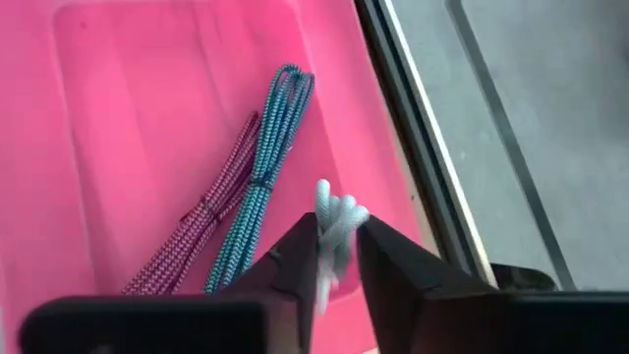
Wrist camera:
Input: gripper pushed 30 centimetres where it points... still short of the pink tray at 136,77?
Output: no
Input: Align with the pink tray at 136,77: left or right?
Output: left
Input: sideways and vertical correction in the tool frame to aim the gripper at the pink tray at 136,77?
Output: left 12.8 centimetres, up 4.3 centimetres
